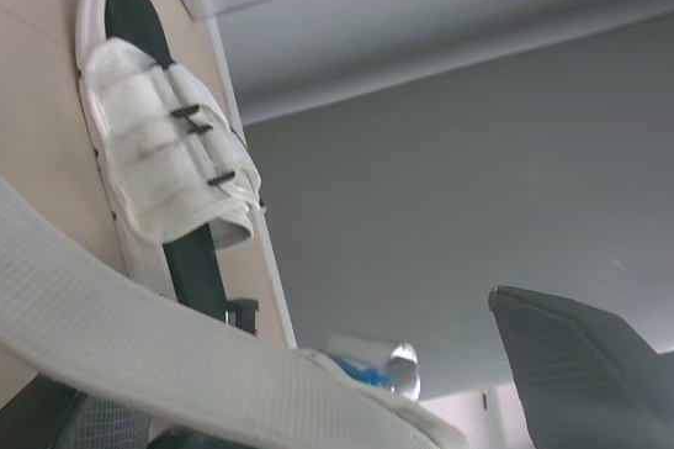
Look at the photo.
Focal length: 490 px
Tell me the actual length of the white woven strap seen at (173, 151).
A: 0.112 m
B: 0.376 m
C: 0.205 m
A: 0.112 m
How far away does the white woven strap seen at (173, 151) sit from the point where this was shot?
A: 0.383 m
B: 0.173 m
C: 0.258 m
C: 0.258 m
Determine the physical width of the white woven strap seen at (173, 151).
A: 0.034 m
B: 0.160 m
C: 0.016 m
D: 0.074 m
D: 0.074 m
What depth would a depth sensor at the camera report for the white webbing strap seen at (260, 406)?
A: 0.109 m
B: 0.068 m
B: 0.068 m
